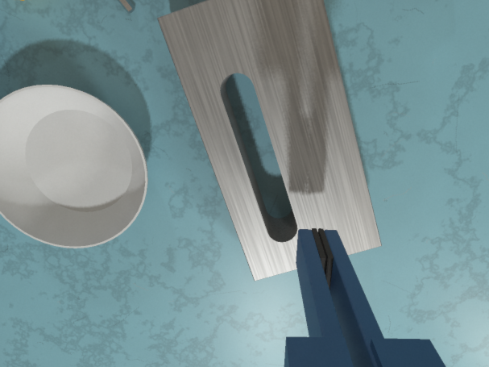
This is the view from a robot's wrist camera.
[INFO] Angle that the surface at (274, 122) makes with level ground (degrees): 0°
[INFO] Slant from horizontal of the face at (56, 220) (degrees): 47°
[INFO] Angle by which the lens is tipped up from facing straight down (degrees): 18°
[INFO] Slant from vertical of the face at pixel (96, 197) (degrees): 90°
